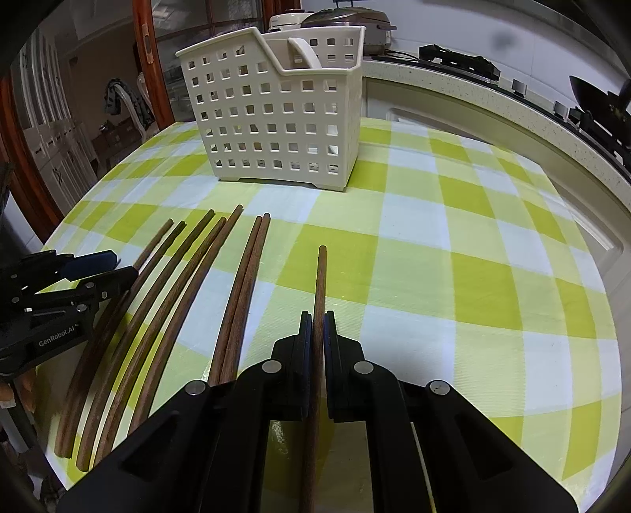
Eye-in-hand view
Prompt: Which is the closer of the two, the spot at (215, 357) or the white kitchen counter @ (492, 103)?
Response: The spot at (215, 357).

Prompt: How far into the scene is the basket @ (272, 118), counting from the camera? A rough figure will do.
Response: 168 mm.

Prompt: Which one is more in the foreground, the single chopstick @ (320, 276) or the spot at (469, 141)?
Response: The single chopstick @ (320, 276).

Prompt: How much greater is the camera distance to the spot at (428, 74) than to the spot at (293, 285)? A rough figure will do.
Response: 163 mm.

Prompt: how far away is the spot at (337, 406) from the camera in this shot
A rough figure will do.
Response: 62 mm.

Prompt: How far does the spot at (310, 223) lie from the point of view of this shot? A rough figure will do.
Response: 186 mm.

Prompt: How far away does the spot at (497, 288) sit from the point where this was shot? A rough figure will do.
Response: 138 mm.

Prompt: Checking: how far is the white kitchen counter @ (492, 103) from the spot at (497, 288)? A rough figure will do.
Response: 356 mm.

